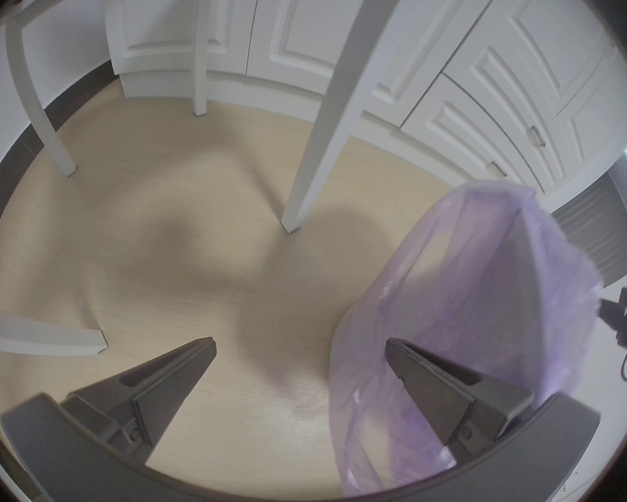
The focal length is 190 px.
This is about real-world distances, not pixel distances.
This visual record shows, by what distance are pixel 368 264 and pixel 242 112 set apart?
464 millimetres

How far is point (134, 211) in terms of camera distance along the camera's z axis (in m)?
0.217

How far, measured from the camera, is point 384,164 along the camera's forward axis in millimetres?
473

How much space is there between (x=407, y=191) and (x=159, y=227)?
0.542 m

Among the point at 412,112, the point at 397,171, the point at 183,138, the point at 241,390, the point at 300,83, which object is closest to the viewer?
the point at 241,390

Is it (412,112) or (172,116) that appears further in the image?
(412,112)

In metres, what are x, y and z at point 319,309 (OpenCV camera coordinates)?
(0.009, 0.083, 0.263)

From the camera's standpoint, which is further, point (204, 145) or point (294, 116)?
point (294, 116)

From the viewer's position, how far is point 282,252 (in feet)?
0.907

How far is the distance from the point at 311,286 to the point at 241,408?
189 millimetres

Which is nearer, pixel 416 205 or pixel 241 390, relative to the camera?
pixel 241 390

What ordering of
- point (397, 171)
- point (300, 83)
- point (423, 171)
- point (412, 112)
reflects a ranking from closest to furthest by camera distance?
point (300, 83) < point (412, 112) < point (397, 171) < point (423, 171)

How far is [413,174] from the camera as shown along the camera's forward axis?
0.509 m

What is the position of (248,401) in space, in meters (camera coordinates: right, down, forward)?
(-0.077, 0.186, 0.185)

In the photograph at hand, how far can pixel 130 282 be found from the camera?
18.4cm

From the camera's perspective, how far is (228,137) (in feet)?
1.099

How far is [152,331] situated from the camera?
176mm

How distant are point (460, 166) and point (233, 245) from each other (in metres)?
0.690

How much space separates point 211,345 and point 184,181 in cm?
29.9

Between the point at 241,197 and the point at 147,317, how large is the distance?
8.95 inches

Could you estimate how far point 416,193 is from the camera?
472mm

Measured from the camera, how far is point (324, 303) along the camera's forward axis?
0.268 metres

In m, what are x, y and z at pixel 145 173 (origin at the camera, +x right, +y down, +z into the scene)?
(-0.301, -0.141, 0.245)
